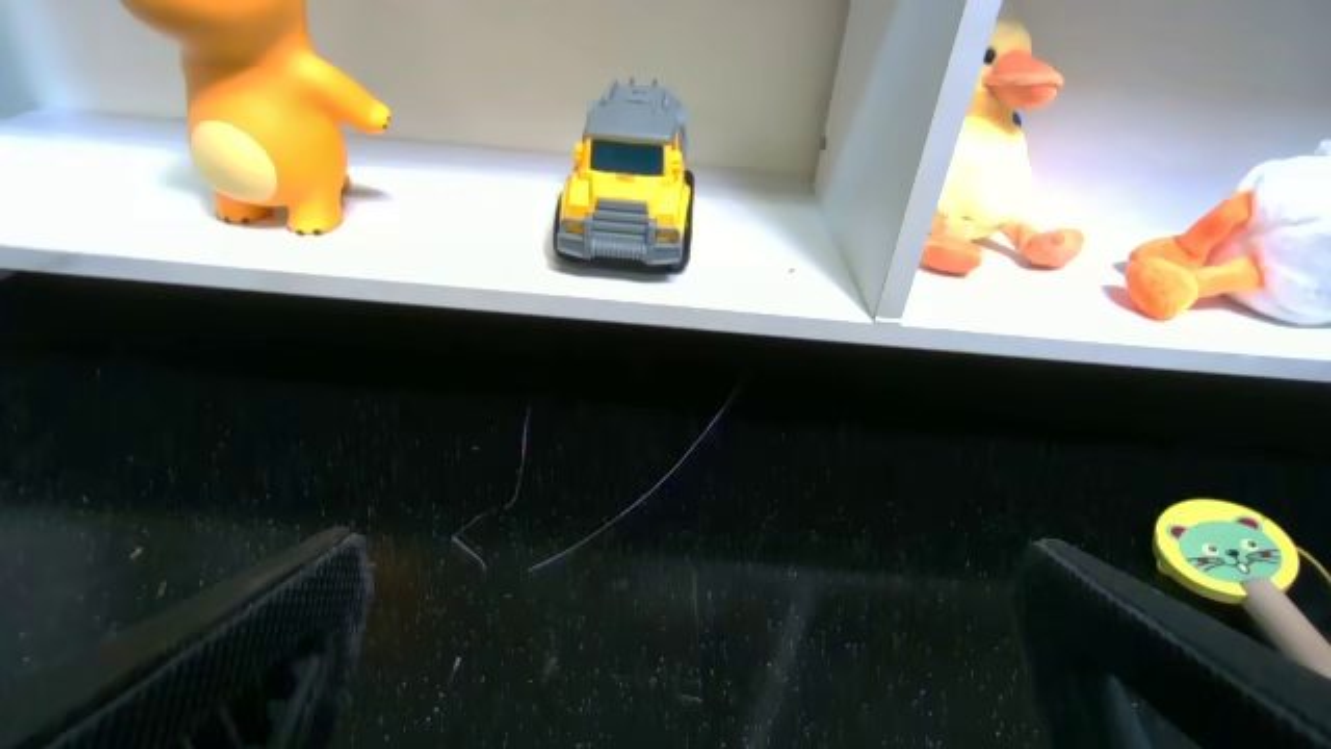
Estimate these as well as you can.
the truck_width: 53 millimetres
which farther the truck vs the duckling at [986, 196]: The duckling
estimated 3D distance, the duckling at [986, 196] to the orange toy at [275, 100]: 336 millimetres
